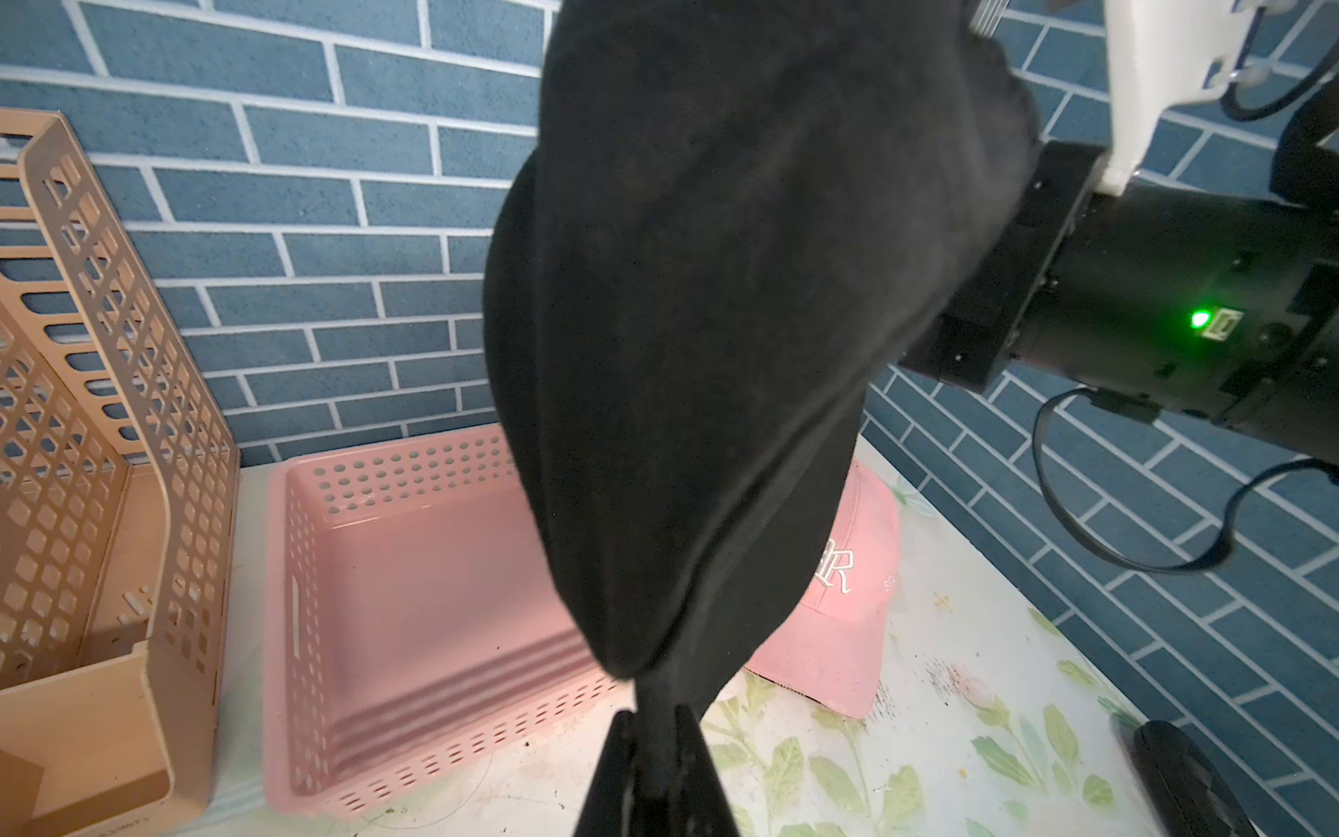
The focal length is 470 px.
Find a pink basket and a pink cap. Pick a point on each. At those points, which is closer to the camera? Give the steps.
Pink basket: at (429, 658), depth ≈ 38.1 cm
Pink cap: at (820, 655), depth ≈ 43.6 cm
Depths: 38.1 < 43.6
Answer: pink basket
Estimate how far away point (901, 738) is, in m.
0.418
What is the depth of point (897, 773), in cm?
39.7
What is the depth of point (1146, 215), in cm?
12.8
